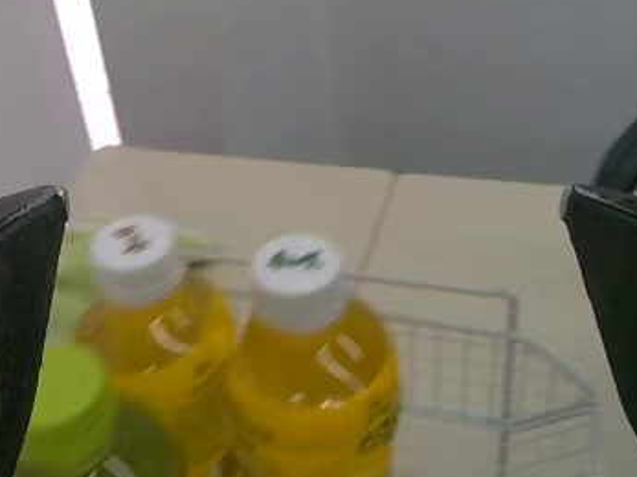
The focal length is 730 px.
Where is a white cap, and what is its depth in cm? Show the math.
Position in the image: (301, 288)
Edges: (302, 233), (302, 331)
Apparent size = 331 - 233 = 98 px
True size: about 3.2 cm
Depth = focal length * true size / apparent size = 730 * 3.2 / 98 = 23.8 cm
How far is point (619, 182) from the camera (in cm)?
27.1
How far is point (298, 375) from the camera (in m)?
0.23
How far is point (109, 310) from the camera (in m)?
0.24
